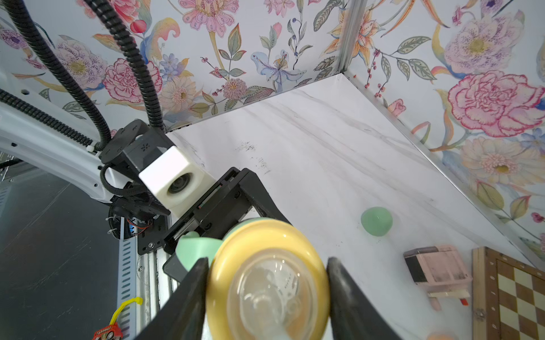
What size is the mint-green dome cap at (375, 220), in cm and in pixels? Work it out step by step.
Real size ≈ 6.4 cm
Endpoints: (367, 232), (386, 208)
Size in pixels = √((386 − 367)² + (232 − 208)²) = 31 px
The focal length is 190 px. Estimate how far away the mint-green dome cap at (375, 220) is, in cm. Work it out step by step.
Distance = focal length × real size ÷ size in pixels = 190 × 6.4 ÷ 31 = 39.2 cm
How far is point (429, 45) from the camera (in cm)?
48.2
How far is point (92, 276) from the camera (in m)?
0.438
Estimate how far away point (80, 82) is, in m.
0.522
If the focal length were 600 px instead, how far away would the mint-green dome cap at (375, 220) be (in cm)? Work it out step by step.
Distance = focal length × real size ÷ size in pixels = 600 × 6.4 ÷ 31 = 123.9 cm
